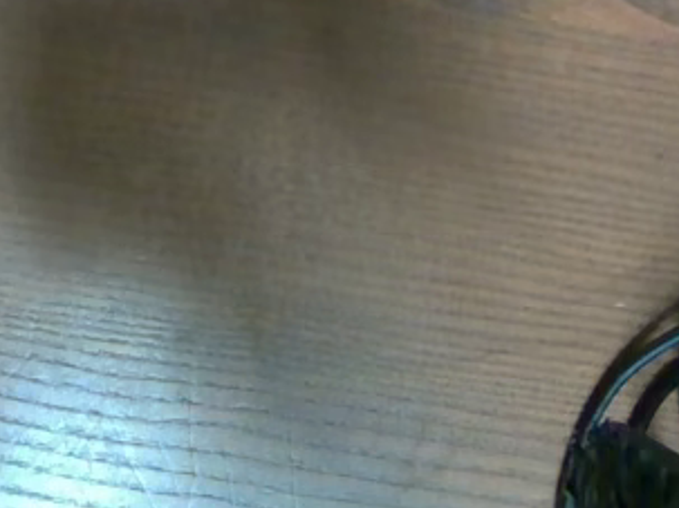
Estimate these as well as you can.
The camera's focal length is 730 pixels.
Input: Could you work out the distance between pixel (x=554, y=19) and pixel (x=240, y=433)? Report lengths in centimetres.
Output: 15.6
Input: What's the straight distance from pixel (x=272, y=160) over to pixel (x=507, y=92)? Report lengths in centimetres.
Output: 7.5
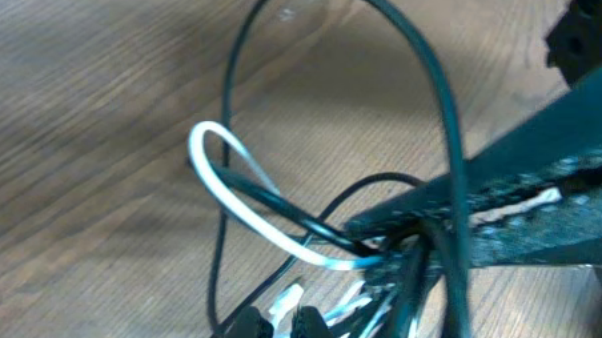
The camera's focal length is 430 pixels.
Input: Could you work out the distance between pixel (x=573, y=257) and pixel (x=390, y=101)? Report lengths in centimetres.
Output: 33.6
Input: What's the straight distance from pixel (x=342, y=0) over to pixel (x=524, y=317)? Report lengths in centimetres.
Output: 34.7
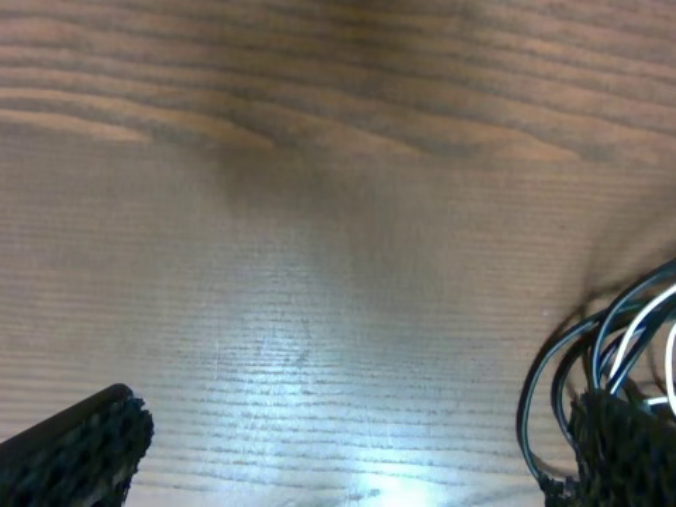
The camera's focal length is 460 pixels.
Input: Could you work out the distance between pixel (x=134, y=162) and pixel (x=276, y=357)? Report lengths in centimetres.
Output: 11.9
Input: What's the straight distance from pixel (x=497, y=37) over to pixel (x=147, y=255)? Report lengths in centimetres.
Output: 20.9
